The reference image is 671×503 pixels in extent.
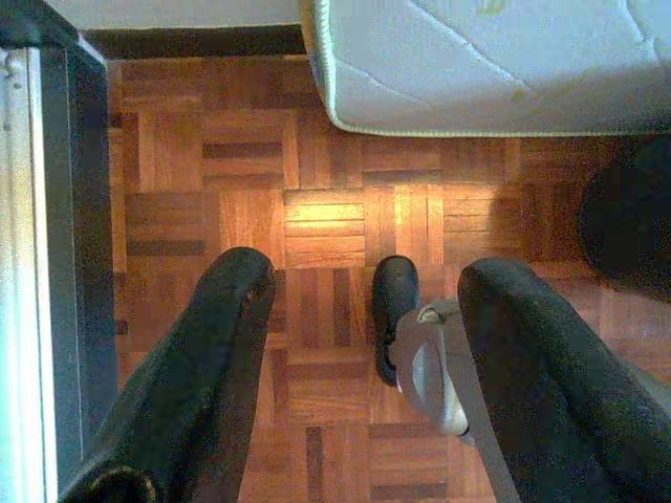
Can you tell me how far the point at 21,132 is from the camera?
513mm

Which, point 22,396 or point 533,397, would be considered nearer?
point 533,397

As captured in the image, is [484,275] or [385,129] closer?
[484,275]

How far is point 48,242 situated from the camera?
1.757 ft

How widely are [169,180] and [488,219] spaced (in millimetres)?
486

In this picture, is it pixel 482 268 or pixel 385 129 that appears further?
pixel 385 129

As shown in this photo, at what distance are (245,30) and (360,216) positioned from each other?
303 mm

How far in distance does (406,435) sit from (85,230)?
559 mm

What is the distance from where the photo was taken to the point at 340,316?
650 mm

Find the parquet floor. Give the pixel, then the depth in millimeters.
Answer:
(314,210), 647 millimeters

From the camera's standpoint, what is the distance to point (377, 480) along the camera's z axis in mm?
660

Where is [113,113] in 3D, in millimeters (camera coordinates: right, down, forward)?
(-338, -207, 640)

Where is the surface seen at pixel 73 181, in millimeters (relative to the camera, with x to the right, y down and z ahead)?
(-355, -93, 571)

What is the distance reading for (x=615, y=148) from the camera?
0.653m

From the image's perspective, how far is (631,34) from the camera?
32.1 cm

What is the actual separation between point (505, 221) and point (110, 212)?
1.962 ft

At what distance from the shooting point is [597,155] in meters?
0.650

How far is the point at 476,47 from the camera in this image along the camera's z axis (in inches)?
12.92
